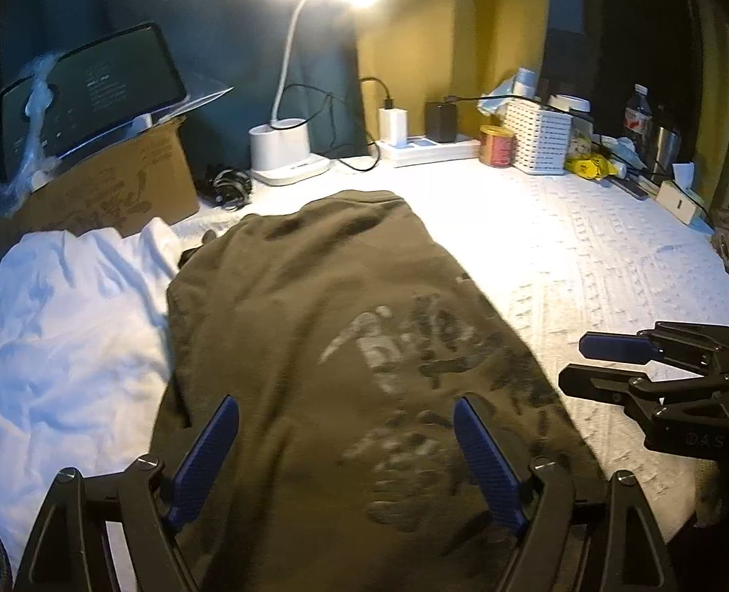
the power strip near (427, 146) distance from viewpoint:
45 centimetres
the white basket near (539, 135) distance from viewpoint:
40 centimetres
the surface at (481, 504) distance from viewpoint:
11 centimetres
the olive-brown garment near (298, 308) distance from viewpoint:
20 centimetres
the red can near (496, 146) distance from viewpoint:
44 centimetres
